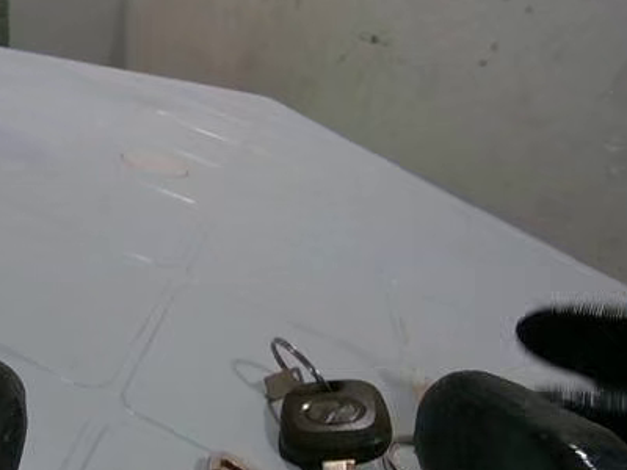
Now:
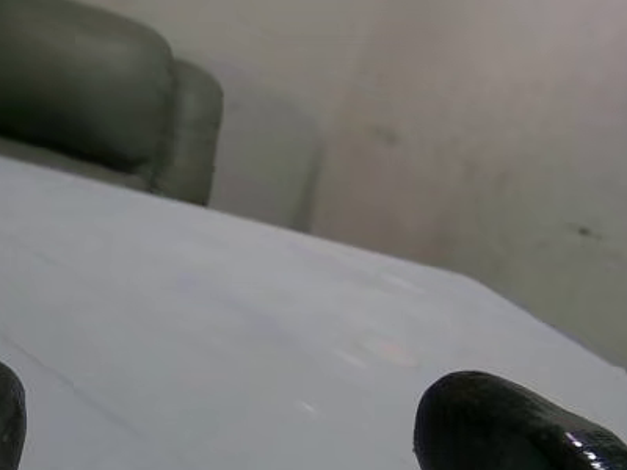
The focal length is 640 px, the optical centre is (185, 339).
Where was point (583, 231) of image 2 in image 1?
[373, 39]
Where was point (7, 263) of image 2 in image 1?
out of view
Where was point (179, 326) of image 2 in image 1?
out of view
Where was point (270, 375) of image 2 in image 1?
[7, 192]
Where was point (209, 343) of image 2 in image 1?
out of view
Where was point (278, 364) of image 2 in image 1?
[20, 181]
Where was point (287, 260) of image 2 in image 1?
[65, 89]
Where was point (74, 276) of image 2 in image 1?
out of view
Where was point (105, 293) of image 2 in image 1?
out of view
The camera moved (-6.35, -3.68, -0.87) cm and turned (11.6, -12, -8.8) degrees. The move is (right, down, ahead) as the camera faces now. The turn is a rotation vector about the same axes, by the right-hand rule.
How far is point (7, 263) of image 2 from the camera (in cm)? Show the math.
Match in image 1: out of view, so can't triangulate
Depth ≈ 40.8 cm
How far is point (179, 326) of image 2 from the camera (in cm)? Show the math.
Match in image 1: out of view, so can't triangulate
Depth ≈ 40.1 cm
